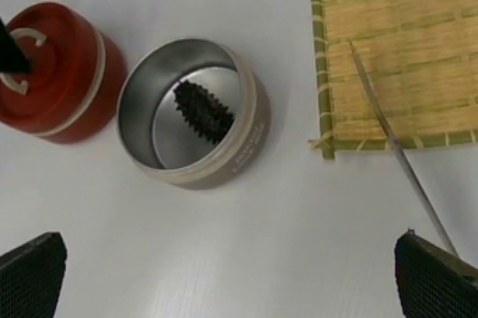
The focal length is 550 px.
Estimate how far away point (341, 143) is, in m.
0.387
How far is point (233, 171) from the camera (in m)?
0.420
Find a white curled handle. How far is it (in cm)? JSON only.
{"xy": [20, 86], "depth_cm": 46.5}
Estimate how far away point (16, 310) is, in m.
0.115
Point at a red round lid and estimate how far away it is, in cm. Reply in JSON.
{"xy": [51, 35], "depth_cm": 47.2}
